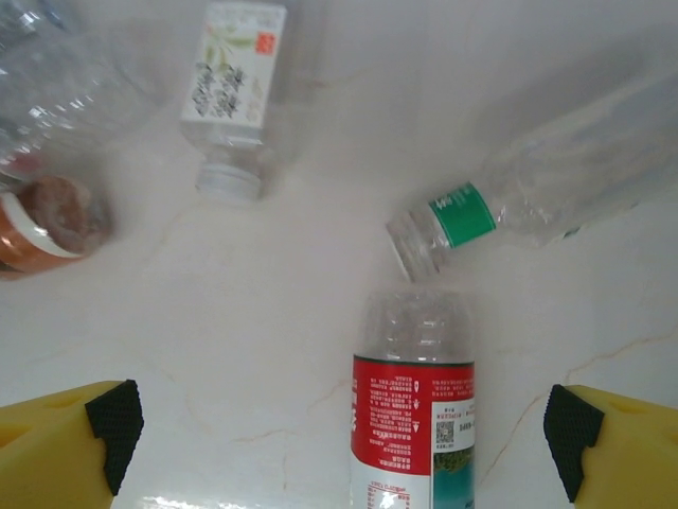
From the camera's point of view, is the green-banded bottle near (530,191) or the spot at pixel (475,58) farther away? the spot at pixel (475,58)
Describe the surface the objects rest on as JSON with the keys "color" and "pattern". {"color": "off-white", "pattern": "marble-like with thin brownish veins"}
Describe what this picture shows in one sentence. Several plastic bottles, some with labels, lie scattered on a pale, veined surface, with the yellow and black fingers of a gripper at the lower corners.
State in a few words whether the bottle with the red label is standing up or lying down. Lying down
